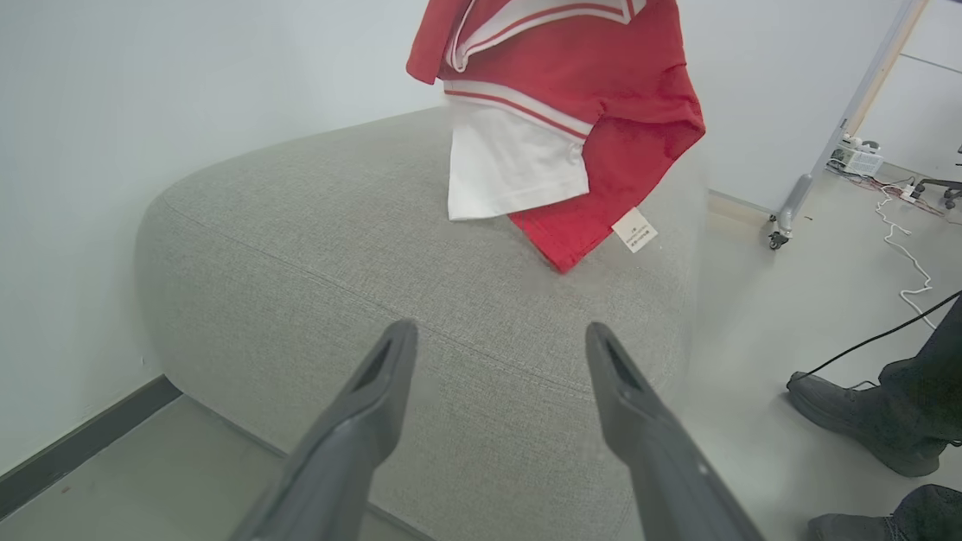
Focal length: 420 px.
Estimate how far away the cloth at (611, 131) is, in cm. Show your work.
True size ≈ 20.4 cm
Endpoints: (454, 131), (703, 131)
Size in pixels = 703 − 454 = 249 px
Depth = focal length × true size / size in pixels = 420 × 20.4 / 249 = 34.4 cm
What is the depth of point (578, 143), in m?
0.35
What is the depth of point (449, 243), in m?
0.37
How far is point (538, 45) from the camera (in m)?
0.32
